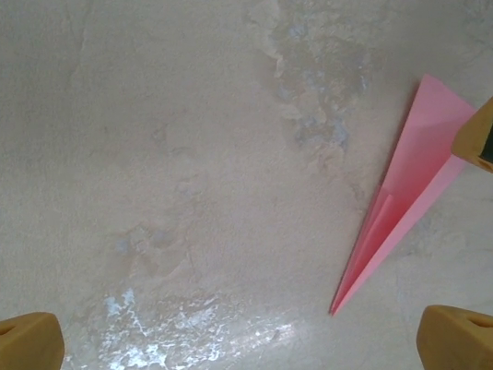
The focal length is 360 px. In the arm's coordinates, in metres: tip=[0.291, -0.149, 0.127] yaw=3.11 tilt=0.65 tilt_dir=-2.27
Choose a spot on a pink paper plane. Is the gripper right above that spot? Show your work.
Pink paper plane: pixel (424, 167)
Going straight down, the gripper lands at: (148, 263)
Offset right in the image ≈ 0.212 m
Offset up in the image ≈ 0.063 m
Image right, in the arm's axes = (cos(yaw), sin(yaw)) = (cos(3.11), sin(3.11)) = (-1.000, 0.032)
Image up, in the arm's axes = (-sin(yaw), cos(yaw)) = (-0.032, -1.000)
Move = offset right · image right + offset up · image up = 0.212 · (-1.000, 0.032) + 0.063 · (-0.032, -1.000) = (-0.214, -0.056) m
New position = tip + move = (0.291, -0.149) + (-0.214, -0.056) = (0.077, -0.205) m
Length of the move = √((-0.214)² + (-0.056)²) = 0.221 m
Lined up (within 0.02 m)? 0.221 ≥ 0.02, so no
